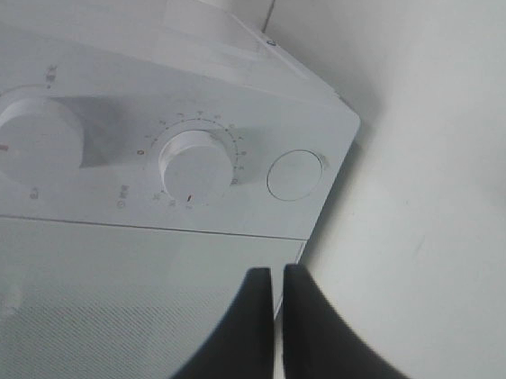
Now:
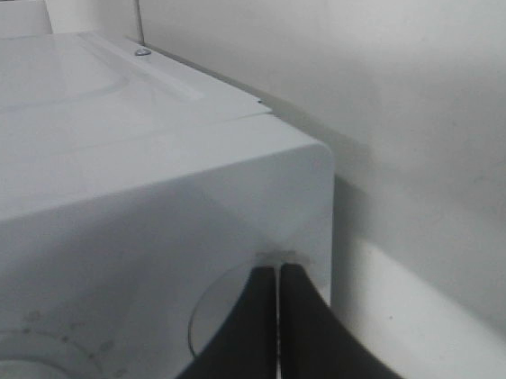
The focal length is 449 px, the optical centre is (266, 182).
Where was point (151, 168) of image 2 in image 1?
[289, 93]
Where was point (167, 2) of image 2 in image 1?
[295, 19]
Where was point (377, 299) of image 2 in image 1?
[350, 204]
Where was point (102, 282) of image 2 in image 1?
[256, 126]
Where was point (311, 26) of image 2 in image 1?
[373, 66]
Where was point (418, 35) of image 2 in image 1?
[413, 86]
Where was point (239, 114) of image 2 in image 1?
[324, 91]
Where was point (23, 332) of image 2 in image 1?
[225, 129]
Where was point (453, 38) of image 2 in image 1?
[424, 91]
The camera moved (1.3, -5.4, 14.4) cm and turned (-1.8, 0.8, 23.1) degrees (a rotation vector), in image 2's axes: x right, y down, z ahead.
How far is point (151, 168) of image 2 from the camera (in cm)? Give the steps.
Same point in image 1: (289, 93)
Lens distortion: small
Corrected for the turn = (289, 93) rotated by (1.8, -0.8, -23.1) degrees = (243, 78)
Disparity in x = 243 − 151 = 92 px
Pixels from centre = 243 − 266 = -23 px
Depth = (focal length × move right − pixels from centre × move ahead) / disparity = (449 × 1.3 − (-23) × 14.4) / 92 = (583.7 − (-331.2)) / 92 = 914.9 / 92 = 9.9 cm
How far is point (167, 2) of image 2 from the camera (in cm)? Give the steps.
Same point in image 1: (295, 19)
Lens distortion: small
Corrected for the turn = (295, 19) rotated by (1.8, -0.8, -23.1) degrees = (219, 6)
Disparity in x = 219 − 167 = 52 px
Pixels from centre = 219 − 266 = -47 px
Depth = (focal length × move right − pixels from centre × move ahead) / disparity = (449 × 1.3 − (-47) × 14.4) / 52 = (583.7 − (-676.8)) / 52 = 1260.5 / 52 = 24.2 cm
